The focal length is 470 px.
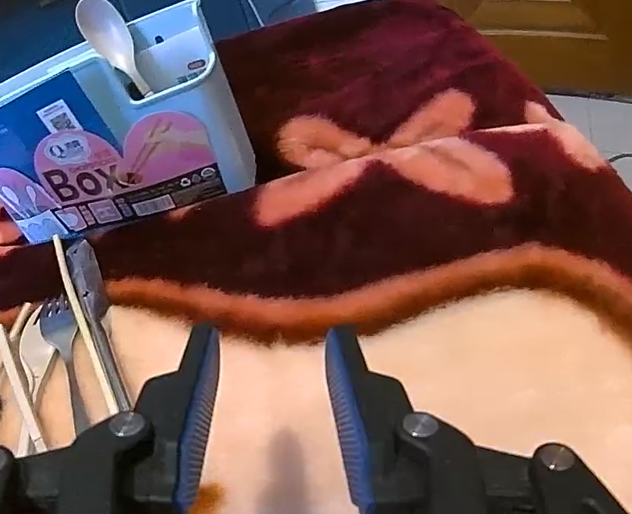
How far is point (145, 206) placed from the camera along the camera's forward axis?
27.9cm

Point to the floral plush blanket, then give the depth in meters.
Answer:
(458, 376), 0.159 meters

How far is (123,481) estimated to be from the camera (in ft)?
0.22

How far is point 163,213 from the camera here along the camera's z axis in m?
0.28

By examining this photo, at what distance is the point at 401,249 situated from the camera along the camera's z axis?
0.21m

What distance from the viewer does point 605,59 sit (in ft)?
3.65

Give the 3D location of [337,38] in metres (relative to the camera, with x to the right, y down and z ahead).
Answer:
(0.025, -0.214, 0.421)

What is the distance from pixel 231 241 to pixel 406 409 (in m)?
0.17

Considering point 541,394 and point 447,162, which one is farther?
point 447,162

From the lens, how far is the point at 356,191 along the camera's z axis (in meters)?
0.24

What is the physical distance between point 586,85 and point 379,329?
141.8 cm

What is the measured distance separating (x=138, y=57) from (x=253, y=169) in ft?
0.37

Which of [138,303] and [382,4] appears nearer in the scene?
[138,303]

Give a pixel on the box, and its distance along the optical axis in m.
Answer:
(116, 142), 0.240 m

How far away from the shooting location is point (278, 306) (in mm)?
205

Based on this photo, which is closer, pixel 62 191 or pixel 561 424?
pixel 561 424

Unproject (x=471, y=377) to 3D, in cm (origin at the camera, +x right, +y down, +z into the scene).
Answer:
(5.6, 4.4, 15.8)

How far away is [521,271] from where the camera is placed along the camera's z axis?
183 millimetres

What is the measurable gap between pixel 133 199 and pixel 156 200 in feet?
0.05
